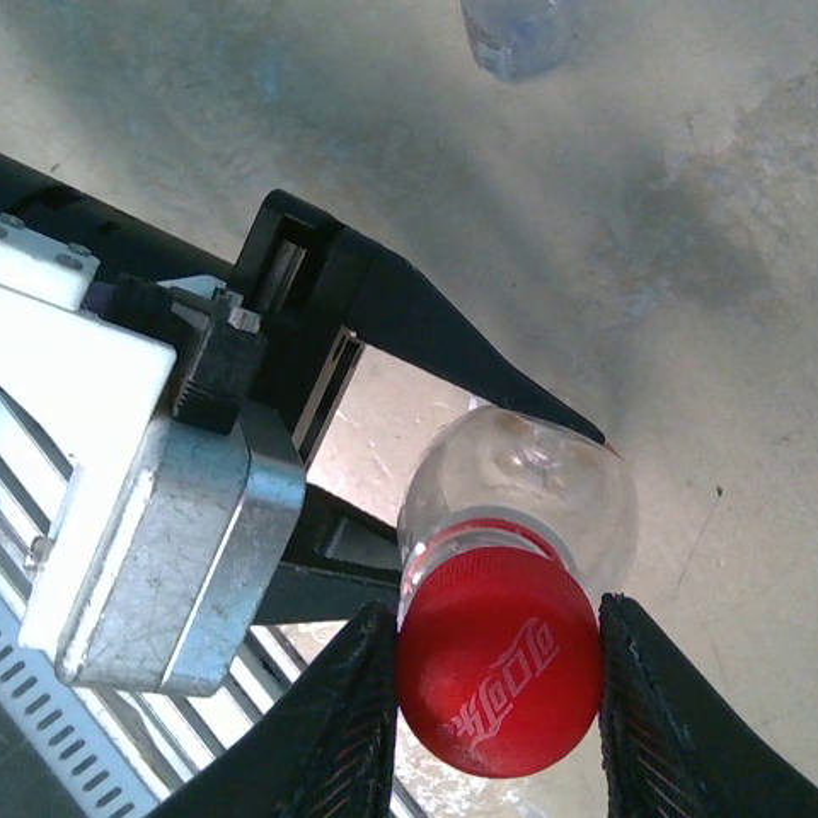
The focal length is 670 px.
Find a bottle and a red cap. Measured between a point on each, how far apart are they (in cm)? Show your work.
Bottle: pixel (520, 38), depth ~ 29.0 cm
Red cap: pixel (498, 639), depth ~ 9.1 cm
Difference in the image plane ~ 19.3 cm
Depth difference = 29.0 - 9.1 = 19.9 cm
Distance = sqrt(difference in the image plane**2 + depth difference**2) = sqrt(19.3**2 + 19.9**2) = 27.7 cm
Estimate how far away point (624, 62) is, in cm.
33.2
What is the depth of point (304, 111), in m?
0.344
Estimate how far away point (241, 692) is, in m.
0.363
